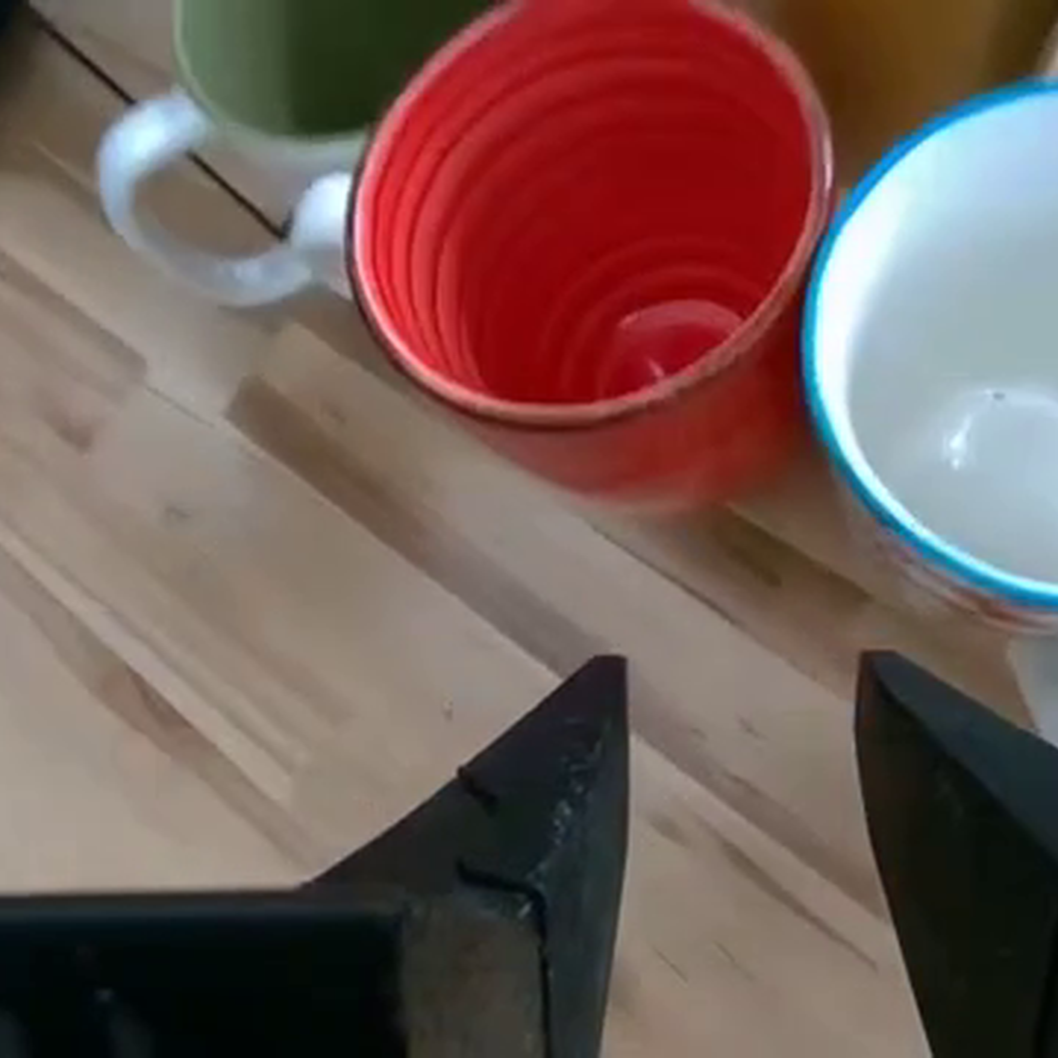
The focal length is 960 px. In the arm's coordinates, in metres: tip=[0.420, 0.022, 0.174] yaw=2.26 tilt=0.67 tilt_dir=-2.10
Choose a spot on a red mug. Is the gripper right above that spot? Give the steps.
Red mug: pixel (598, 236)
Going straight down, the gripper lands at: (858, 751)
Offset right in the picture ≈ -0.049 m
Offset up in the picture ≈ 0.117 m
Picture right, in the arm's axes = (cos(yaw), sin(yaw)) = (cos(2.26), sin(2.26)) = (-0.636, 0.772)
Picture up, in the arm's axes = (-sin(yaw), cos(yaw)) = (-0.772, -0.636)
Move = offset right × picture right + offset up × picture up = -0.049 × (-0.636, 0.772) + 0.117 × (-0.772, -0.636) = (-0.059, -0.112) m
Target = tip + move = (0.420, 0.022) + (-0.059, -0.112) = (0.361, -0.090) m
Distance to move = √((-0.059)² + (-0.112)²) = 0.127 m
Lined up (within 0.02 m)? 0.127 ≥ 0.02, so no
